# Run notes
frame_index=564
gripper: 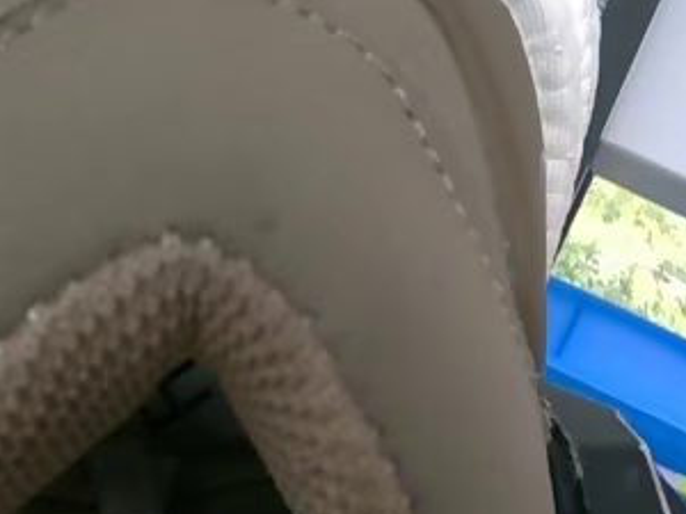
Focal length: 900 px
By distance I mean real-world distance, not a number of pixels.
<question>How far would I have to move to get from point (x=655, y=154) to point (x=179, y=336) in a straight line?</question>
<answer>59.8 centimeters.</answer>
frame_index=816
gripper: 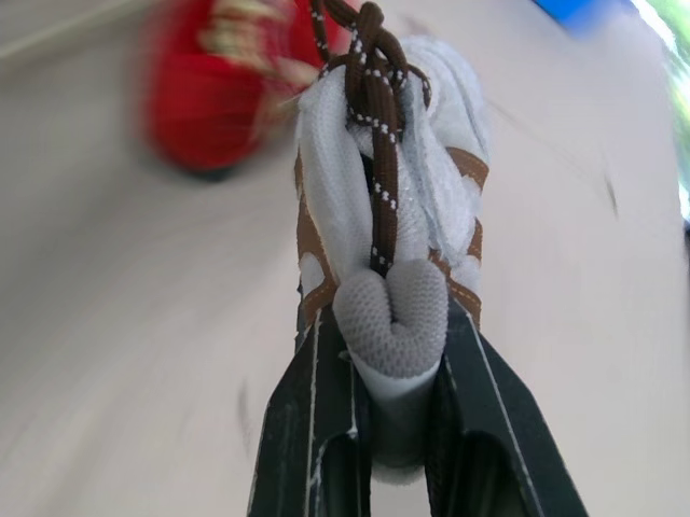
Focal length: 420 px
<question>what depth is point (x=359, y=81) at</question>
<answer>8.3 centimeters.</answer>
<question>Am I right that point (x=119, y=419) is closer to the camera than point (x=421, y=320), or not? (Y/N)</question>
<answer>N.</answer>
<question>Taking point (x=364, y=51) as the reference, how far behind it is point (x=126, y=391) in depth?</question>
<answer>6.8 centimeters.</answer>
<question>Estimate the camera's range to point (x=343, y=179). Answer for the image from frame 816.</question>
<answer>8.1 centimeters.</answer>
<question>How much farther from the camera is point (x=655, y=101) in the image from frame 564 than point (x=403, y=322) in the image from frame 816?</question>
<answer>52.9 centimeters.</answer>
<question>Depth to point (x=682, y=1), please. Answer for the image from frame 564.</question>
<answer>56.6 centimeters.</answer>
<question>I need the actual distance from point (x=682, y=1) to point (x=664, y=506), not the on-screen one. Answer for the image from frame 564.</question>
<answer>56.4 centimeters.</answer>
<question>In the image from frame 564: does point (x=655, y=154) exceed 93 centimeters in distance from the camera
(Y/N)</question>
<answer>N.</answer>
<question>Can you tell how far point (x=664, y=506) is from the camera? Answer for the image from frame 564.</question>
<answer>6.7 centimeters.</answer>
